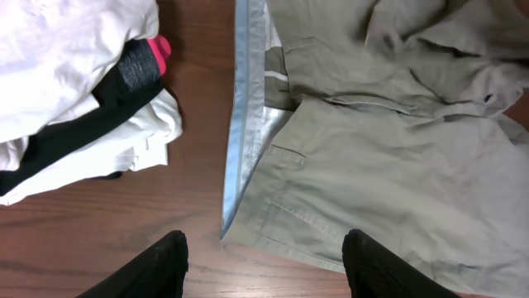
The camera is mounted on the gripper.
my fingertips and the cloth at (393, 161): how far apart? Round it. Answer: 33 cm
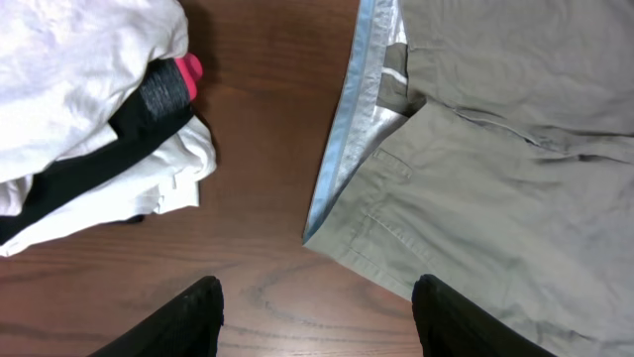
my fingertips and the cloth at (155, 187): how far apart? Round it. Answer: 26 cm
